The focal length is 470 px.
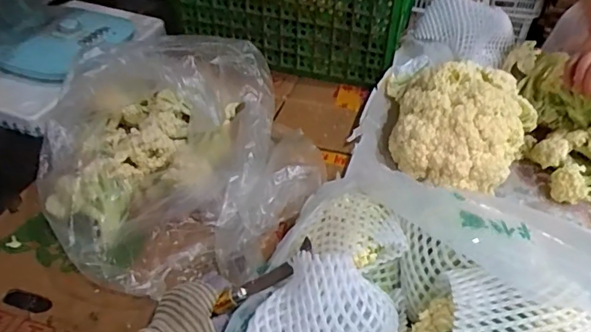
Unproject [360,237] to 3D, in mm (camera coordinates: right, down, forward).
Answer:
(74, 80, 530)

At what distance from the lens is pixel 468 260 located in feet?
1.657

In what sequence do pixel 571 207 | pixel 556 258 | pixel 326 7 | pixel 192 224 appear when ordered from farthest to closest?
pixel 326 7
pixel 571 207
pixel 192 224
pixel 556 258

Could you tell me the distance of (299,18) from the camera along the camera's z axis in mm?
1030

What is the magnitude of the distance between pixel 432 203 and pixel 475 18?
2.218ft

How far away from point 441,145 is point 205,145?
1.308 feet

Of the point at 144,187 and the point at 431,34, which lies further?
the point at 431,34

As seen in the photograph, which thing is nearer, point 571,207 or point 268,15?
point 571,207

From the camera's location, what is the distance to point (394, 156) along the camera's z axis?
82.9 centimetres

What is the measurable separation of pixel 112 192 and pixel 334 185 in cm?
32.4

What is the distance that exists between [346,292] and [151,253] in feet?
0.994

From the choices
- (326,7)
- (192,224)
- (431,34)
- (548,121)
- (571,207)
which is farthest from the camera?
(431,34)

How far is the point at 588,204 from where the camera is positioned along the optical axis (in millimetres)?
793

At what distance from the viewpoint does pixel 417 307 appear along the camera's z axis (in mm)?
548

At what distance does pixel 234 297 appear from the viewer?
23.07 inches

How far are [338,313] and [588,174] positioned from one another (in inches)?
23.08

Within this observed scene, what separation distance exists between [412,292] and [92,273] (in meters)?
0.413

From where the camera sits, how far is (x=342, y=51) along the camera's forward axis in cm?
104.5

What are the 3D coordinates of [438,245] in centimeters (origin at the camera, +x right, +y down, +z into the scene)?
(15.8, 8.8, 51.9)

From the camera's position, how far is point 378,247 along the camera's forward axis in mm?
531

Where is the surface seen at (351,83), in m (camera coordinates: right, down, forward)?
(0.127, -0.189, 1.075)

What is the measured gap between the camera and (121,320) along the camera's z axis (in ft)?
2.097
